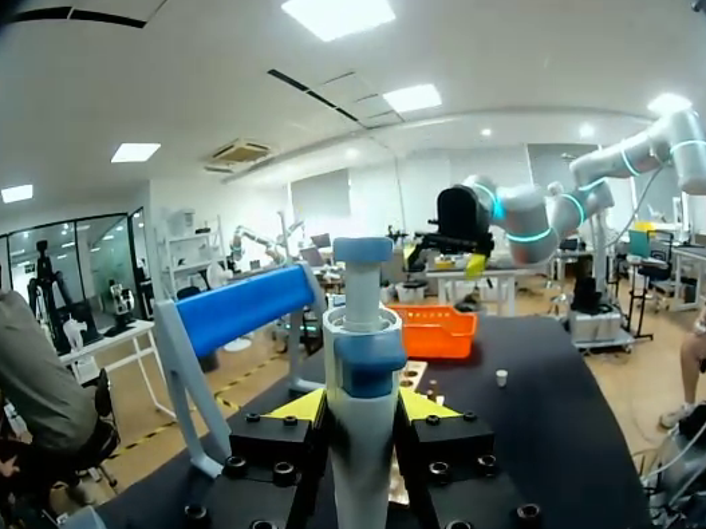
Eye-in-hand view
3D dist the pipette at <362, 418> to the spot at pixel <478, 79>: 3.37 m
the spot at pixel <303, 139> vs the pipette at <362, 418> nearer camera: the pipette at <362, 418>
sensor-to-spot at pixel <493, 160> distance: 4.68 m
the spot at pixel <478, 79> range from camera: 2.38 m
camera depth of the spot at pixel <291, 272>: 0.47 m
